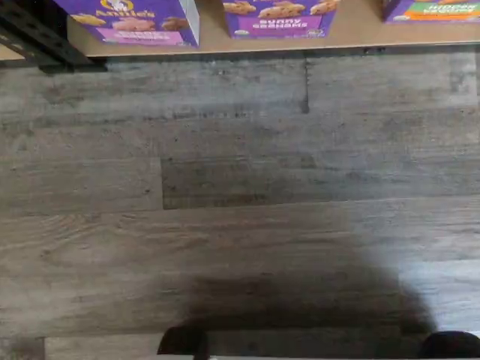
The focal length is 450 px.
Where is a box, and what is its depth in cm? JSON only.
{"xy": [252, 19], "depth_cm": 57.5}
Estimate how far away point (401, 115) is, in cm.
71.4
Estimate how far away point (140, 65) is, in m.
0.731
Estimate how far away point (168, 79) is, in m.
0.729
